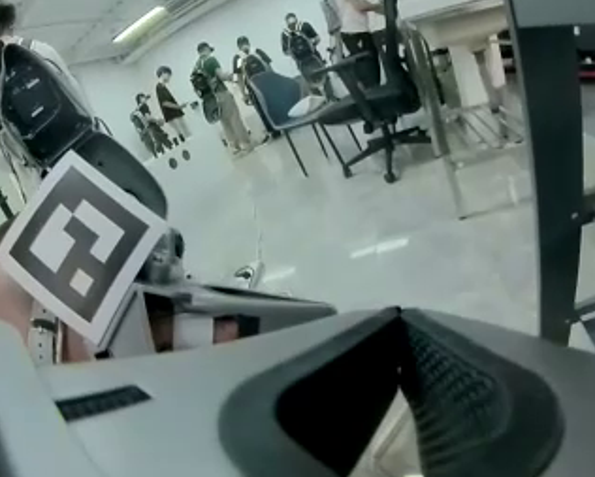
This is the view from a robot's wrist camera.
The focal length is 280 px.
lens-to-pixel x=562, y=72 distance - 152 mm
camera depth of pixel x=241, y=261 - 1587 mm
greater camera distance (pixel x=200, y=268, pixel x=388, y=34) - pixel x=200, y=268
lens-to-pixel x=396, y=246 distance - 1049 mm
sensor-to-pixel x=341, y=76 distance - 1198 mm
